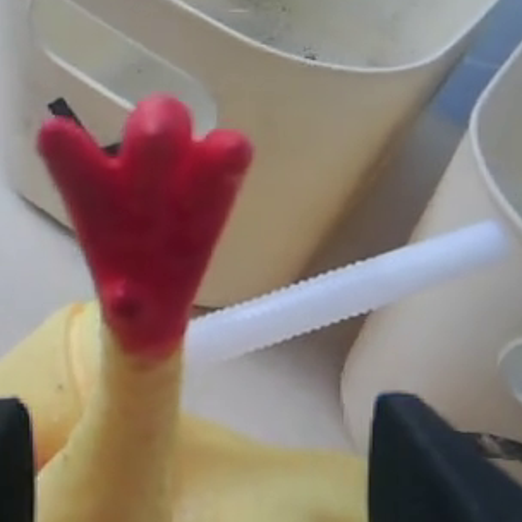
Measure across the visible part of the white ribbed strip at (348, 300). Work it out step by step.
Real size ≈ 1.2 cm
Endpoints: (338, 270), (354, 317)
Size in pixels = √((354 - 338)² + (317 - 270)²) = 50 px
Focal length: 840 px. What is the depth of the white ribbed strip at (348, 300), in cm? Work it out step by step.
Distance from the camera = focal length · real size / size in pixels = 840 · 1.2 / 50 = 20.2 cm
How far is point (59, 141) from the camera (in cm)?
10.4
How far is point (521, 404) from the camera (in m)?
0.255
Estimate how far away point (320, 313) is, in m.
0.210
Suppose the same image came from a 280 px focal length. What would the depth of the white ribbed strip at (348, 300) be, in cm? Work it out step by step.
Distance from the camera = focal length · real size / size in pixels = 280 · 1.2 / 50 = 6.7 cm
